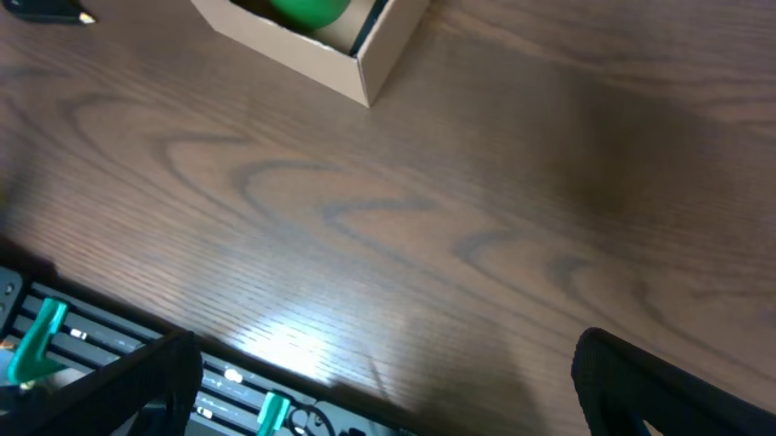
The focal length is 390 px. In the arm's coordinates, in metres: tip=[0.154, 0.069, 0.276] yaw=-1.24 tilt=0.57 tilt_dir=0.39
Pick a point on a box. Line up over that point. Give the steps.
Box: at (354, 74)
Where the gripper would land: (395, 295)
Error right in the image ~ -0.036 m
Error up in the image ~ 0.190 m
Image right, in the arm's axes = (cos(yaw), sin(yaw)) = (cos(-1.24), sin(-1.24)) = (0.325, -0.946)
Image up, in the arm's axes = (-sin(yaw), cos(yaw)) = (0.946, 0.325)
Move = error right * image right + error up * image up = -0.036 * (0.325, -0.946) + 0.190 * (0.946, 0.325) = (0.168, 0.096) m
Goal = tip + move = (0.154, 0.069) + (0.168, 0.096) = (0.322, 0.165) m
Distance to move = sqrt(0.168**2 + 0.096**2) = 0.193 m
Lined up before moving (within 0.02 m)? 0.193 >= 0.02, so no
